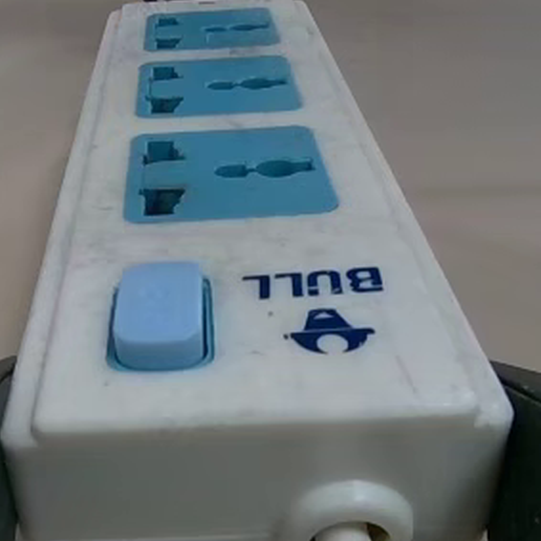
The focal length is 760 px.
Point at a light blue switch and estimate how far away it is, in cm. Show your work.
Position in the image: (161, 295)
Edges: (113, 316), (205, 316)
Span in the image = 205 - 113 = 92 px
Physical span ≈ 1.1 cm
Distance from the camera = focal length * physical span / span in the image = 760 * 1.1 / 92 = 9.1 cm
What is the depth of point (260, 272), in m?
0.10
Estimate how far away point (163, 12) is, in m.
0.20
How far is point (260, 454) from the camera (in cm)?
8.2
